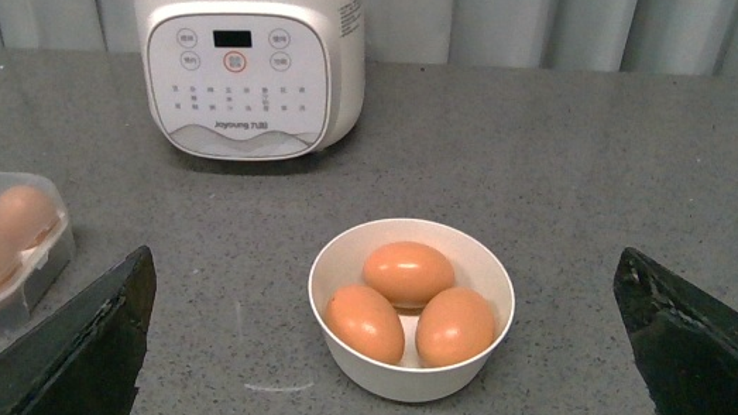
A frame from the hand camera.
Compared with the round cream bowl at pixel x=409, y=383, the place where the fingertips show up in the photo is higher.
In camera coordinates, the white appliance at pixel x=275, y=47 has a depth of 436 mm.
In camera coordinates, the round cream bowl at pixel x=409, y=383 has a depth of 293 mm.
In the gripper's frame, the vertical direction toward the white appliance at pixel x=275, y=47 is down.
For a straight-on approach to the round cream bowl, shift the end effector 34 mm right and 189 mm down.
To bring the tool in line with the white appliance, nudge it left.
